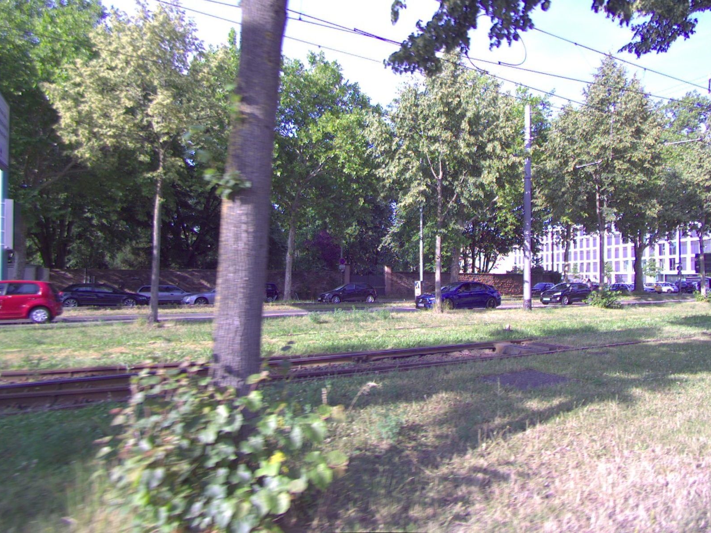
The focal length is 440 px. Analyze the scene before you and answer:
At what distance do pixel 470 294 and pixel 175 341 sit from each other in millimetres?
14766

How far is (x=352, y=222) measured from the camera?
61.7m

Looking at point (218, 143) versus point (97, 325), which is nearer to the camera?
point (218, 143)

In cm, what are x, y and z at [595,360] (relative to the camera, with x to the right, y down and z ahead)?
(394, 148, 694)

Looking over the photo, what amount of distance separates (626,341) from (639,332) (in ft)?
5.27

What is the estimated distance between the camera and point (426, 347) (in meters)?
8.71

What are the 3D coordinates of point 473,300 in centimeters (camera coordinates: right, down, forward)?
(568, 156, 2068)

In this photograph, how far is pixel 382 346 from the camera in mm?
8454

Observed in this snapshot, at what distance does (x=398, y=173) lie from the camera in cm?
1631

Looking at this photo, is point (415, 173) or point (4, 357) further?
point (415, 173)

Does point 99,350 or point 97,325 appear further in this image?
point 97,325

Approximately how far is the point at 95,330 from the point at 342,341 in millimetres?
6402

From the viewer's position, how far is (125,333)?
1035 centimetres

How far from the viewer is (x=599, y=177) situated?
67.6ft

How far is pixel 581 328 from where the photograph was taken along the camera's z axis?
1123cm

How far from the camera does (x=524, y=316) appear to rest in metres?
14.3

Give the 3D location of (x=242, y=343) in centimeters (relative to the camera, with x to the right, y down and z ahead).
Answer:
(-202, 133, 797)

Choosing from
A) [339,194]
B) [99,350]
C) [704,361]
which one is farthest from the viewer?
[339,194]

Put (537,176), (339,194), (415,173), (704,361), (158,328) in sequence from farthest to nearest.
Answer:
(339,194)
(537,176)
(415,173)
(158,328)
(704,361)

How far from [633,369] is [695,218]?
2681 centimetres

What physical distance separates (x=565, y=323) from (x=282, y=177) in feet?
59.9

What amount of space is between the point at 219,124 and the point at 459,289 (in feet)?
62.1

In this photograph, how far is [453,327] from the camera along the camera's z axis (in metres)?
11.2
